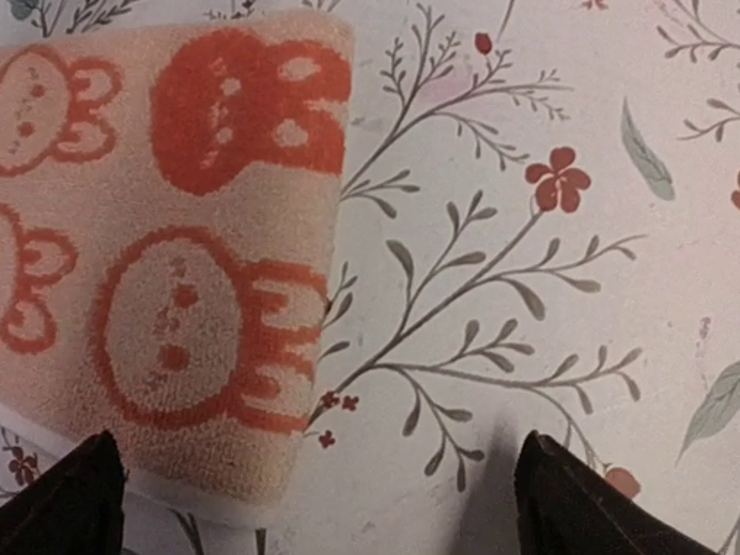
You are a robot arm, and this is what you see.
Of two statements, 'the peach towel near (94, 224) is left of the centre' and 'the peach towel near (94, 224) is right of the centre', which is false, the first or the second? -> the second
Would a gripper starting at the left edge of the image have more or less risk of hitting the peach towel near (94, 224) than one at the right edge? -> more
